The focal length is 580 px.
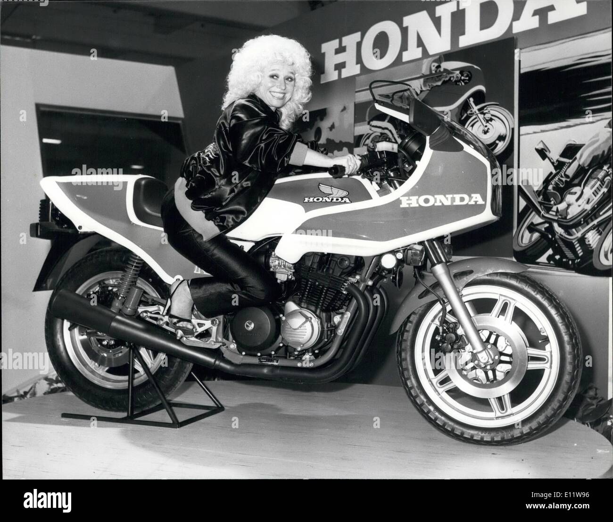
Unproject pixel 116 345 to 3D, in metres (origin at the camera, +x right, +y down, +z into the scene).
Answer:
(-0.93, 0.41, 2.85)

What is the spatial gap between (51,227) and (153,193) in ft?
1.67

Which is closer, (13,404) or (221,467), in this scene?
(221,467)

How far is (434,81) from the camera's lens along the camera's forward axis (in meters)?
2.76

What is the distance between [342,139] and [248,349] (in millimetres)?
1577

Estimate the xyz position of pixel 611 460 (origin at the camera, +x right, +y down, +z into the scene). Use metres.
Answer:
(1.18, 0.77, 2.25)

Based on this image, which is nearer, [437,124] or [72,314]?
[437,124]

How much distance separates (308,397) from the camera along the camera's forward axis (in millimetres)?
3195

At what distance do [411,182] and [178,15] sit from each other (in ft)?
6.62

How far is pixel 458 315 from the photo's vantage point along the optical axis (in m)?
2.27

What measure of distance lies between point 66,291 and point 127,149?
1097mm

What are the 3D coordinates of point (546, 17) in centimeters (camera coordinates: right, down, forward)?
(117, -118, 282)

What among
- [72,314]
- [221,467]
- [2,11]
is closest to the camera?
[221,467]

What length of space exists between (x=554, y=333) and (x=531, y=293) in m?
0.17

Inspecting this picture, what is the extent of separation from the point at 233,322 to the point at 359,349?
1.84 ft

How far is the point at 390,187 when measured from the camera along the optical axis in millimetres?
2391

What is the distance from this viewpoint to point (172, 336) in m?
2.62

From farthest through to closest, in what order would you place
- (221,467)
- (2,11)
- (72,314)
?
(2,11)
(72,314)
(221,467)

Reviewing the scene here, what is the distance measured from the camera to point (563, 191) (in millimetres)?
2875

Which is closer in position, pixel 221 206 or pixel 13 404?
pixel 221 206

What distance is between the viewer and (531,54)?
2.89 m

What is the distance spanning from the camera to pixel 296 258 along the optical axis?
2.40m

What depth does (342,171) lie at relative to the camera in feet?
7.37
